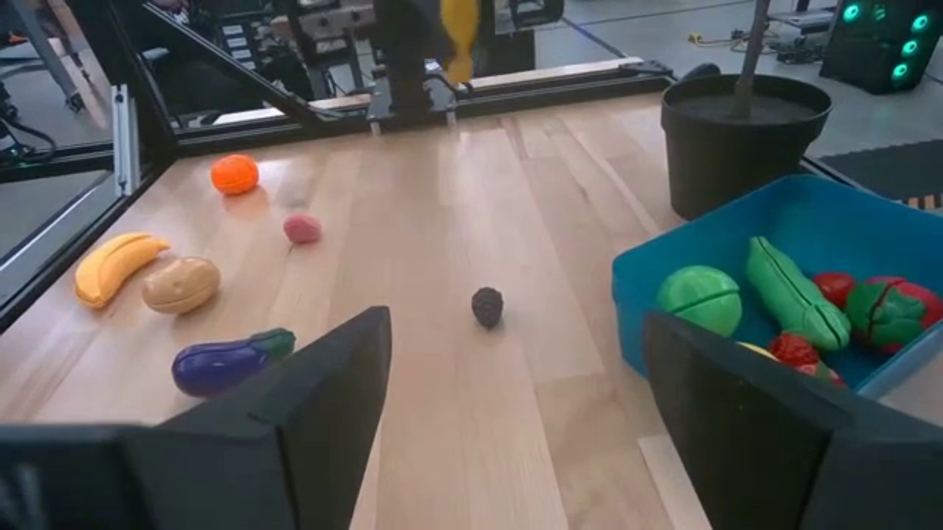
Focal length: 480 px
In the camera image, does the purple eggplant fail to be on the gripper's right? yes
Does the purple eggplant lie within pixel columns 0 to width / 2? yes
